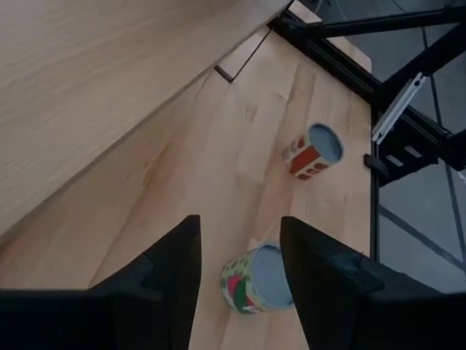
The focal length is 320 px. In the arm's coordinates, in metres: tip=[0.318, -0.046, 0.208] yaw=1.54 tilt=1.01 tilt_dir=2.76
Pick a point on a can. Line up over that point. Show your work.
Can: at (315, 151)
Where the gripper would land: (108, 320)
Error right in the image ≈ 0.216 m
Error up in the image ≈ 0.214 m
Image right, in the arm's axes = (cos(yaw), sin(yaw)) = (cos(1.54), sin(1.54)) = (0.031, 1.000)
Image up, in the arm's axes = (-sin(yaw), cos(yaw)) = (-1.000, 0.031)
Move = error right × image right + error up × image up = 0.216 × (0.031, 1.000) + 0.214 × (-1.000, 0.031) = (-0.207, 0.223) m
Goal = tip + move = (0.318, -0.046) + (-0.207, 0.223) = (0.111, 0.177) m
Length of the move = √((-0.207)² + 0.223²) = 0.304 m
Lined up before moving (within 0.02 m)? 0.304 ≥ 0.02, so no
